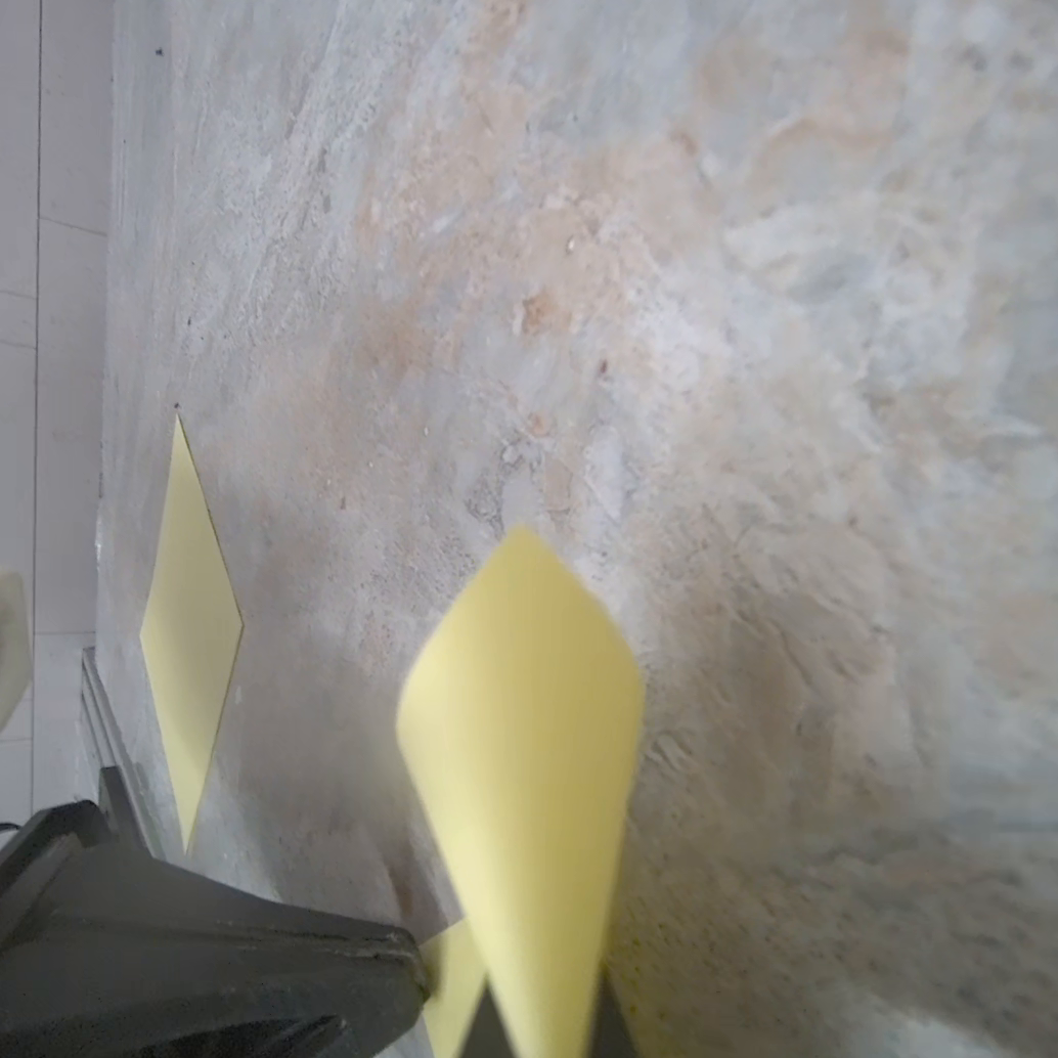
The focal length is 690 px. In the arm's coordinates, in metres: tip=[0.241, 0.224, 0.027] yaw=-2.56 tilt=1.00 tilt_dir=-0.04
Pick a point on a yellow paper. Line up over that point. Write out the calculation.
Yellow paper: pixel (194, 625)
Where the gripper would land: (637, 939)
Offset right in the image ~ -0.282 m
Offset up in the image ~ 0.042 m
Image right, in the arm's axes = (cos(yaw), sin(yaw)) = (cos(-2.56), sin(-2.56)) = (-0.836, -0.549)
Image up, in the arm's axes = (-sin(yaw), cos(yaw)) = (0.549, -0.836)
Move = offset right * image right + offset up * image up = -0.282 * (-0.836, -0.549) + 0.042 * (0.549, -0.836) = (0.259, 0.120) m
Target = tip + move = (0.241, 0.224) + (0.259, 0.120) = (0.500, 0.344) m
Distance to move = sqrt(0.259**2 + 0.120**2) = 0.285 m
Lined up to begin with (within 0.02 m)? 0.285 >= 0.02, so no
